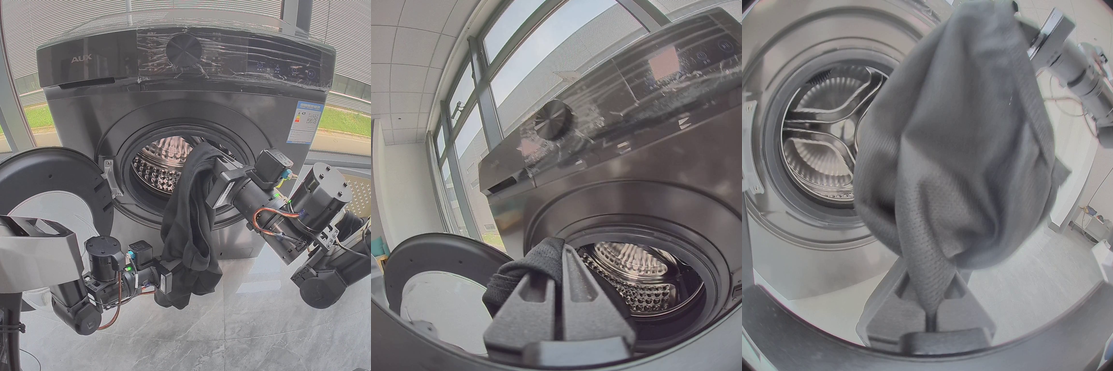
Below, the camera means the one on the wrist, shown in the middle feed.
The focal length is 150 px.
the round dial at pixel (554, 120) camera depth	20 centimetres
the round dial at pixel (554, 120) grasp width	6 centimetres
